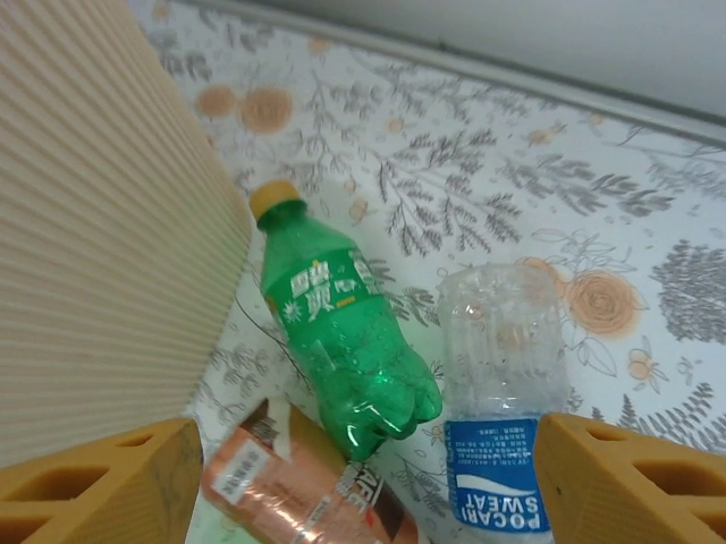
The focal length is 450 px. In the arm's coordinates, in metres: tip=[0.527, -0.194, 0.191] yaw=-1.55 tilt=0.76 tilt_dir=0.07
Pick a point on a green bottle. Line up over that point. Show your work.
Green bottle: at (377, 390)
Spot straight below the gripper: (381, 428)
Offset right in the picture ≈ -0.002 m
Offset up in the picture ≈ 0.018 m
Picture right, in the arm's axes = (cos(yaw), sin(yaw)) = (cos(-1.55), sin(-1.55)) = (0.021, -1.000)
Picture up, in the arm's axes = (-sin(yaw), cos(yaw)) = (1.000, 0.021)
Move = offset right · picture right + offset up · picture up = -0.002 · (0.021, -1.000) + 0.018 · (1.000, 0.021) = (0.018, 0.002) m
Goal = tip + move = (0.527, -0.194) + (0.018, 0.002) = (0.545, -0.192) m
Distance to move = √(0.018² + 0.002²) = 0.018 m
Lined up before moving (within 0.02 m)? 0.018 < 0.02, so yes
